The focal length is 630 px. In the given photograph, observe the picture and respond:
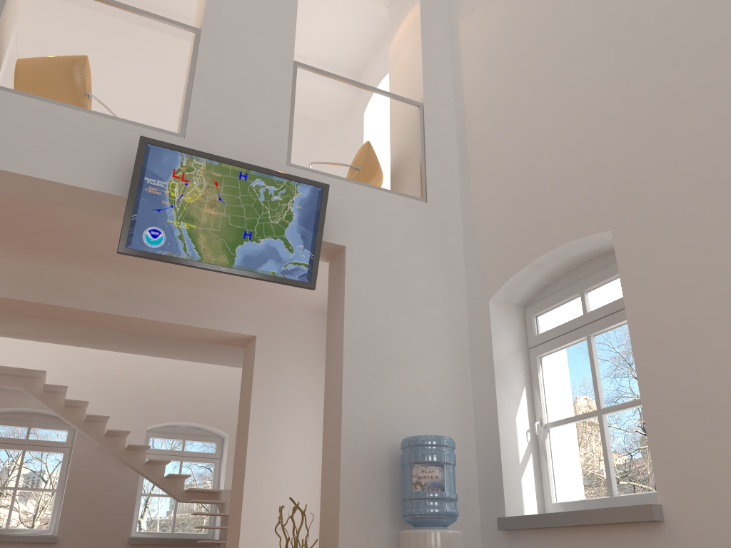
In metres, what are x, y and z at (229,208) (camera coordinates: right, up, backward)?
(-0.96, 0.46, -4.49)

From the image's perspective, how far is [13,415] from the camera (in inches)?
373

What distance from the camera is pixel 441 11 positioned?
667 centimetres

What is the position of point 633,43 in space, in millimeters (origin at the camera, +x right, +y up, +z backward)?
(1738, 1498, -4105)

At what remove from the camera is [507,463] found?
4547 millimetres

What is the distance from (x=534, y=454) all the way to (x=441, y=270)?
1.63 m

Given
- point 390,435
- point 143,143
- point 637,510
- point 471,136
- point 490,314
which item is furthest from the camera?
point 471,136

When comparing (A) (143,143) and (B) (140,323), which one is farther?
(B) (140,323)

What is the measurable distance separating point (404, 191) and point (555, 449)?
2435mm

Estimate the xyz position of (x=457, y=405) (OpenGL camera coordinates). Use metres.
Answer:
(0.71, -1.02, -4.91)

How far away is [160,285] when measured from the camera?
6775mm

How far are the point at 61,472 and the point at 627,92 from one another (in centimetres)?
922

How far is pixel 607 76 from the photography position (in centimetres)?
427

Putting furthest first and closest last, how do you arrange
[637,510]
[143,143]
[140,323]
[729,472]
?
1. [140,323]
2. [143,143]
3. [637,510]
4. [729,472]

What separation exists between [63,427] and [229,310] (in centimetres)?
456

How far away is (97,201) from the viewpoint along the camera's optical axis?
174 inches

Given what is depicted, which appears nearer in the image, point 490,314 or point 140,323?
point 490,314

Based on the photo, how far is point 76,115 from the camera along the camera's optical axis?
4.44 metres

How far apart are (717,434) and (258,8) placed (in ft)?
15.7

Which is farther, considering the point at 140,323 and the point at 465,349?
the point at 140,323

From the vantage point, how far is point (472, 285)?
530cm

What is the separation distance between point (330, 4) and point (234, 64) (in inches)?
124

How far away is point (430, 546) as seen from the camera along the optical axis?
3926 millimetres
